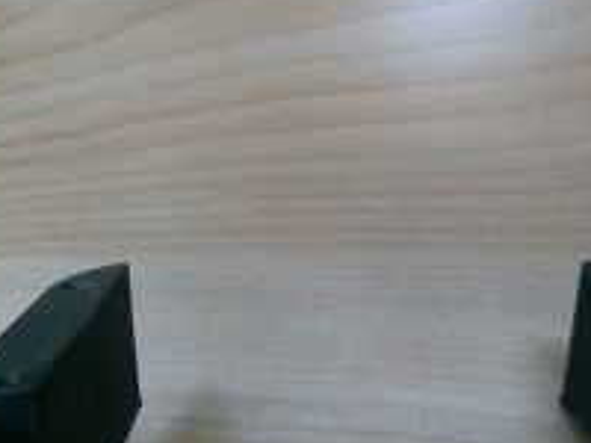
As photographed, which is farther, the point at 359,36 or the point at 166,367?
the point at 359,36

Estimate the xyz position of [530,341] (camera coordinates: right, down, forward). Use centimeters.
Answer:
(4.1, 2.1, 11.1)

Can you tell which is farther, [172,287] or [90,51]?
[90,51]

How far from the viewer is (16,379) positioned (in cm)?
6.5

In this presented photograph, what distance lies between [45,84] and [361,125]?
8.2 centimetres

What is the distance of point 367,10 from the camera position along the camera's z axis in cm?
16.3

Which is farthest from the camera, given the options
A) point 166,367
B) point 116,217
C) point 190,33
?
point 190,33

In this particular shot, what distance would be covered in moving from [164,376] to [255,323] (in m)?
0.020

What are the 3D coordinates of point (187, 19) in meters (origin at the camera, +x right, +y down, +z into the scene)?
(-0.028, -0.053, 0.171)

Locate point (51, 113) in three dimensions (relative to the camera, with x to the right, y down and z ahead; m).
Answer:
(-0.060, -0.026, 0.160)

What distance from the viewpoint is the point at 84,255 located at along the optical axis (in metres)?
0.135

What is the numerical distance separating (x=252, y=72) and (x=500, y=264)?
75mm

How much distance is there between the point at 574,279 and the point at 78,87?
0.405 ft

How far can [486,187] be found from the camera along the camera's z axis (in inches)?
5.11

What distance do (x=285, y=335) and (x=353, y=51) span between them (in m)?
0.074

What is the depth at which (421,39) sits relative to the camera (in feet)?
0.508

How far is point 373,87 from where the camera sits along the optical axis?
5.86 inches

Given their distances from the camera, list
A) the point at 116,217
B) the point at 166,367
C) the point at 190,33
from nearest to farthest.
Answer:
1. the point at 166,367
2. the point at 116,217
3. the point at 190,33

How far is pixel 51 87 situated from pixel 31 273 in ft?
0.179

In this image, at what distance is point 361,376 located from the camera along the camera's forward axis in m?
0.112

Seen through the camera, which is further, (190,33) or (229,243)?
(190,33)

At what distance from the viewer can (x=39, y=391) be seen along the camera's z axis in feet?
0.214

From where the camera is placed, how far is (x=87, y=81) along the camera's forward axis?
16.4 cm
